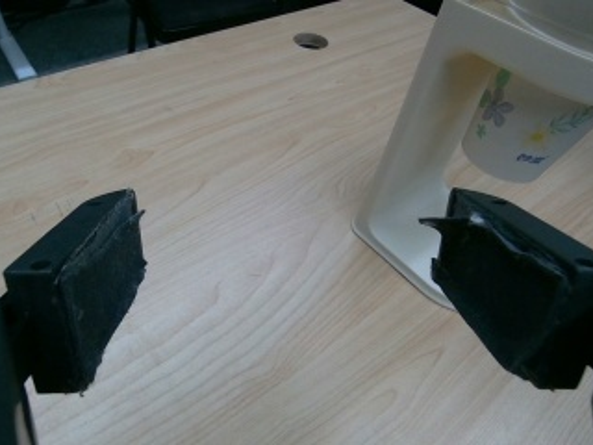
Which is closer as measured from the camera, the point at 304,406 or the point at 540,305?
the point at 540,305

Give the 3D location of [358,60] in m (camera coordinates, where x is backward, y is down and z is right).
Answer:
(-0.549, -0.219, 0.082)

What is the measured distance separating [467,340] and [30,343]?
11.44 inches

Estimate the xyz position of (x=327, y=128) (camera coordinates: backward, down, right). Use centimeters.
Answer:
(-43.6, -10.1, 3.2)

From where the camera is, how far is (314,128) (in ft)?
1.420

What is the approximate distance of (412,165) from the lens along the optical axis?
1.007ft

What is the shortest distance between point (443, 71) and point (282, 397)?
216mm

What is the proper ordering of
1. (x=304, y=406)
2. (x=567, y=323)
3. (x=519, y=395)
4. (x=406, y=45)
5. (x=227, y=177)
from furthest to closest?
(x=406, y=45)
(x=227, y=177)
(x=519, y=395)
(x=304, y=406)
(x=567, y=323)

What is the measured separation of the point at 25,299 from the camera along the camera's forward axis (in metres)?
0.064

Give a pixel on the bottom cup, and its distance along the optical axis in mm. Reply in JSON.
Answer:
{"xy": [525, 130], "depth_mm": 231}

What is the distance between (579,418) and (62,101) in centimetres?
51.5

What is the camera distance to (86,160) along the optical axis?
352mm

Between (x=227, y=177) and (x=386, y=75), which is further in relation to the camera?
(x=386, y=75)

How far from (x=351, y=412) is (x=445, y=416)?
6.0 cm

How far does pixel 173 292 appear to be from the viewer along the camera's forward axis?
28.1 cm

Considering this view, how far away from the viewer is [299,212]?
0.351 m

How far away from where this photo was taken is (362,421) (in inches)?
9.69

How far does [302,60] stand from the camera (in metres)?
0.529
